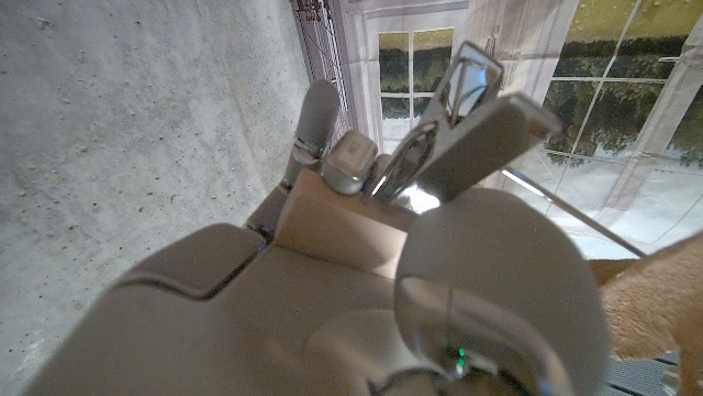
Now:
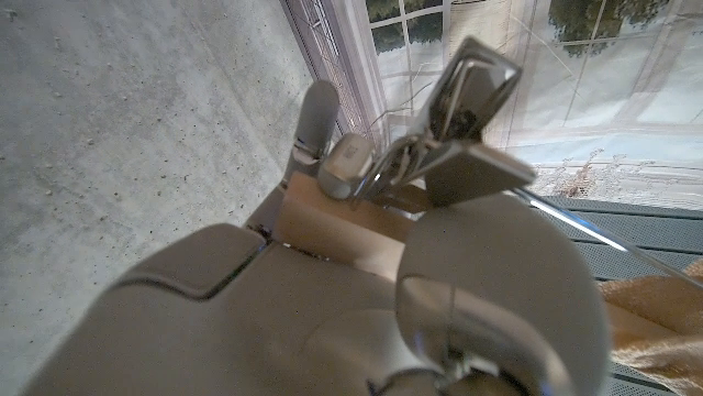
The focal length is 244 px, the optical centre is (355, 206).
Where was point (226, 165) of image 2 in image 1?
[217, 191]
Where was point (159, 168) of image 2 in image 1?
[148, 185]
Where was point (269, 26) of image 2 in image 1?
[288, 72]
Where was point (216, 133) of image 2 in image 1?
[215, 159]
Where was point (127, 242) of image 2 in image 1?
[92, 256]
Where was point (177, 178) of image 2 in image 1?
[163, 197]
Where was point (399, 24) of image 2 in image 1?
[406, 99]
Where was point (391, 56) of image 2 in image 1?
[395, 123]
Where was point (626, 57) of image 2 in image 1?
[599, 176]
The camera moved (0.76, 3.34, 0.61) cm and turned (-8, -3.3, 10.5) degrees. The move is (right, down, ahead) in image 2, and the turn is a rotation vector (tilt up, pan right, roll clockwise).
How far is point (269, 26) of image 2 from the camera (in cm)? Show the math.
In image 1: (288, 72)
Lens distortion: small, but non-square pixels can throw off triangulation
Depth by eye ~ 68.5 cm
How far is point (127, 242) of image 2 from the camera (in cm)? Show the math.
In image 1: (92, 256)
Lens distortion: small
With the camera's turn undone = (92, 256) rotated by (8, 3.3, -10.5) degrees = (137, 261)
Parallax in y = 261 - 242 = 19 px
Pixels from centre = 261 - 206 = 55 px
Depth = (focal length * move down - pixels from centre * move ahead) / parallax = (244 * 3.34 - 55 * 0.61) / 19 = (814.96 - 33.55) / 19 = 781.41 / 19 = 41.1 cm
